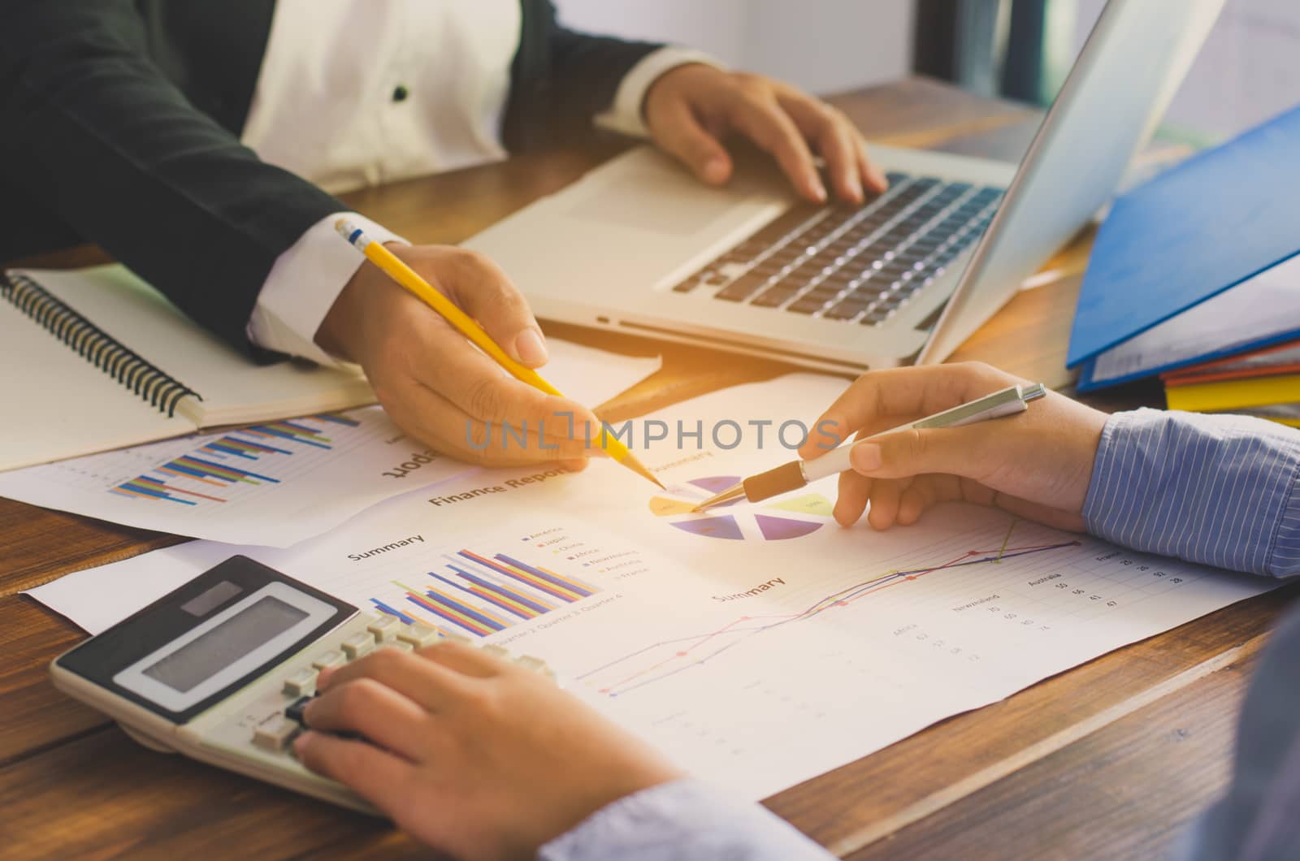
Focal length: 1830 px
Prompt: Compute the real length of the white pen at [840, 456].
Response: Around 12.5 cm

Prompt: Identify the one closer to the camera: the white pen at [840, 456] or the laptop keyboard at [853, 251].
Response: The white pen

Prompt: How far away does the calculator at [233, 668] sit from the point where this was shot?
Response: Around 52.1 cm

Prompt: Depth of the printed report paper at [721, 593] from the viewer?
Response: Around 57.5 cm

